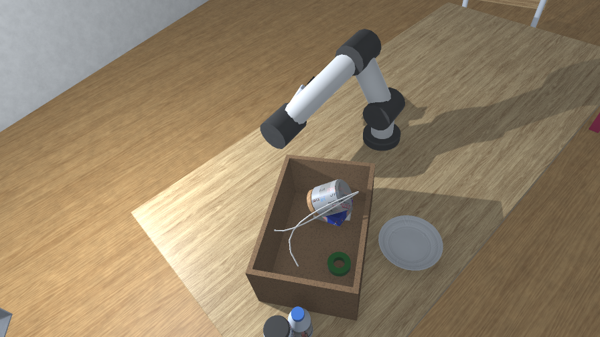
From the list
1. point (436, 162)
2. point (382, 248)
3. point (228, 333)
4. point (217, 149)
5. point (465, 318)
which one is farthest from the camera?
point (217, 149)

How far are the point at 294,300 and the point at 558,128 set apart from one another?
1.088 metres

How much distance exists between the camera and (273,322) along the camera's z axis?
77.2 centimetres

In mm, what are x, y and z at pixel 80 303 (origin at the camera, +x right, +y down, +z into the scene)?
(-1033, 639, 1699)

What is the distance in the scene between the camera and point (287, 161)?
1.051m

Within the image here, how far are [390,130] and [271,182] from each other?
0.446 m

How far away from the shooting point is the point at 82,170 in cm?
229.5

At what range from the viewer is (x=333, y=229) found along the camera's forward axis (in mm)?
1079

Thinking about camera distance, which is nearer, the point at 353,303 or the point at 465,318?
the point at 353,303

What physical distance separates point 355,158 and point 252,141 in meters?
0.394

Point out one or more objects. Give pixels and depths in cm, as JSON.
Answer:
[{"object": "bottle", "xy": [301, 322], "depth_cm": 81.5}, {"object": "plate", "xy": [410, 243], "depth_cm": 102.2}, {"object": "jar", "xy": [329, 196], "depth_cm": 90.1}]

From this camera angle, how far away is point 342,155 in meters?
1.275

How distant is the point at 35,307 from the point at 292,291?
5.083 ft

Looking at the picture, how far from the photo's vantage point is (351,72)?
109.7 centimetres

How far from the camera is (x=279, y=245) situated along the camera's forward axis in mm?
1057

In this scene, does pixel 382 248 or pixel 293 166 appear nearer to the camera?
pixel 382 248

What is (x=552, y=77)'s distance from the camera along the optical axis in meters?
1.435

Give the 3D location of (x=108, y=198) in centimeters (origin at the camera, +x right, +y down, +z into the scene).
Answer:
(-112.4, 17.9, 211.3)
